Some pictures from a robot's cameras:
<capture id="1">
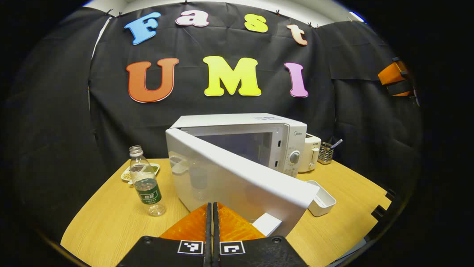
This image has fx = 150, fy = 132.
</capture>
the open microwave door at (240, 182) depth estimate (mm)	137
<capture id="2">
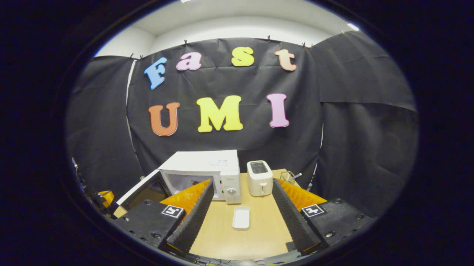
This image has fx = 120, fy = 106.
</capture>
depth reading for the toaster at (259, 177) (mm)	574
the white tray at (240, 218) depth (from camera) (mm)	432
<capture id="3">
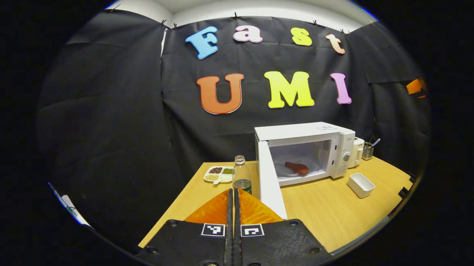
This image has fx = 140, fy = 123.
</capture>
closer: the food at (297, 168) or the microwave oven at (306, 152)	food
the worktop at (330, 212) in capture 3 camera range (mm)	276
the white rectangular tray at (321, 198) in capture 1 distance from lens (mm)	355
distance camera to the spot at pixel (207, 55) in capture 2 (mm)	777
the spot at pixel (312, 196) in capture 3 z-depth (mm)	387
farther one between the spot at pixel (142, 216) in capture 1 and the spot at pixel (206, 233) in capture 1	spot at pixel (142, 216) in capture 1
